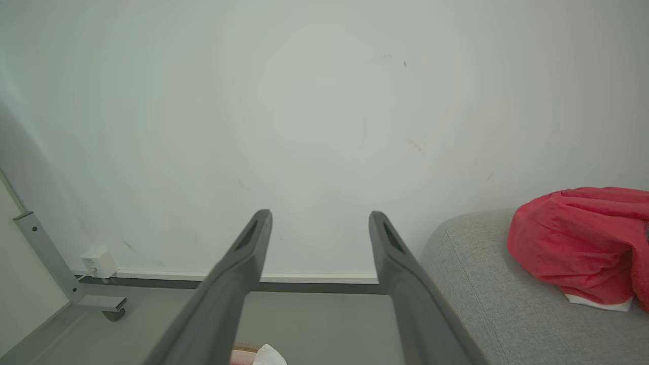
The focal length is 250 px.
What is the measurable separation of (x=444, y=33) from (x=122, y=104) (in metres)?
0.714

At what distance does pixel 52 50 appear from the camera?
0.540 meters

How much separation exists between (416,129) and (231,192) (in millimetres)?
465

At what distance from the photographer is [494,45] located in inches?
17.15

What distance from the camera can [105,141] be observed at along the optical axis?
2.042 ft

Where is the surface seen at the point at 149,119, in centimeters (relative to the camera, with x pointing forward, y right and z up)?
(58.1, -41.3, 15.1)

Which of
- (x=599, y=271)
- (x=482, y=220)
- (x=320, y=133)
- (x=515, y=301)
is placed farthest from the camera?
(x=320, y=133)

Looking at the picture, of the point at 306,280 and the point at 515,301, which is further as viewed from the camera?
the point at 306,280

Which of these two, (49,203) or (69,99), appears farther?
(49,203)

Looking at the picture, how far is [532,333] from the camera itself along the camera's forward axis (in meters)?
0.238

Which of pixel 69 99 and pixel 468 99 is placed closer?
pixel 468 99

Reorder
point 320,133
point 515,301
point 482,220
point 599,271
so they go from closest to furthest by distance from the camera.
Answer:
point 599,271 → point 515,301 → point 482,220 → point 320,133

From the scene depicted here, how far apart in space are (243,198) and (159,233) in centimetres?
31.4

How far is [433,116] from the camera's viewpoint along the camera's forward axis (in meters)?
0.501

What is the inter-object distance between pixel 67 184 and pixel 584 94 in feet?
4.225

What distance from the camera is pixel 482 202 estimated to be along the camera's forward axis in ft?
1.852

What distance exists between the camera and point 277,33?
0.473 m

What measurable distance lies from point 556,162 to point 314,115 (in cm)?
52.2

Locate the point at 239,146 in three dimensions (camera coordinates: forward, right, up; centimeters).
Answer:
(58.0, -19.6, 8.5)

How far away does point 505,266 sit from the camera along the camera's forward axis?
1.050 ft

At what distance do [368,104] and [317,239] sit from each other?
365 millimetres

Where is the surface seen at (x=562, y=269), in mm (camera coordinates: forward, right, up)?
(247, 248, -90)

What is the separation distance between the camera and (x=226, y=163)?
60.3 cm
